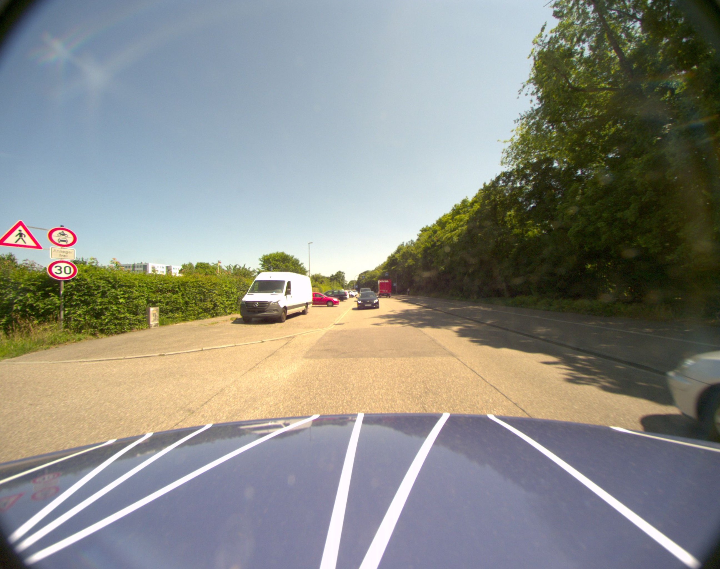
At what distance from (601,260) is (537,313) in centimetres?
629

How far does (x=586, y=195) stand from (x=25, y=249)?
18629 mm

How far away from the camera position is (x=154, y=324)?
10.1 metres

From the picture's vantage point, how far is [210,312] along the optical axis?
1382 cm

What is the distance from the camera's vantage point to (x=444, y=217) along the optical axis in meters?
30.8

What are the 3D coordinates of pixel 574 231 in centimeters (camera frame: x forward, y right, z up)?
(976, 821, 215)

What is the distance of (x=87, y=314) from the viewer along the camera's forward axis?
8.01 metres

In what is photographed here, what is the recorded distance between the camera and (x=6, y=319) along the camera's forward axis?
23.3 feet

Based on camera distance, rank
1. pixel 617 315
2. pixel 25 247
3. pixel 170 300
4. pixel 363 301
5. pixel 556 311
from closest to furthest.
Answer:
pixel 25 247
pixel 617 315
pixel 556 311
pixel 170 300
pixel 363 301

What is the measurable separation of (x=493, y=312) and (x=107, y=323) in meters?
14.8

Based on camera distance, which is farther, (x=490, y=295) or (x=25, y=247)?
(x=490, y=295)

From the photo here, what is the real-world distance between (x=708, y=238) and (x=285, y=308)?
46.2 feet

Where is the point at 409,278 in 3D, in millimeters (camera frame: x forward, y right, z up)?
(61762, 11825, 2180)

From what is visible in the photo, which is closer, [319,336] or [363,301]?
[319,336]

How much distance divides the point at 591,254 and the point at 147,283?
23.1 m

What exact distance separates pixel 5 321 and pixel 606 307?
65.2 ft

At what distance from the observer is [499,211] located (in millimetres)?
21535

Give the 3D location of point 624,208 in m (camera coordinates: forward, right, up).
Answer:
(8.47, 8.80, 2.64)

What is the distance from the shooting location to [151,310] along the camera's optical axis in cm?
1000

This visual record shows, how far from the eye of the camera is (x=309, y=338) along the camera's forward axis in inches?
340

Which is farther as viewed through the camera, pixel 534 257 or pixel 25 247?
pixel 534 257

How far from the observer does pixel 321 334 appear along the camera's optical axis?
9569 mm

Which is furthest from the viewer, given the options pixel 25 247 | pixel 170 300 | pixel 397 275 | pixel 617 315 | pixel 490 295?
pixel 397 275
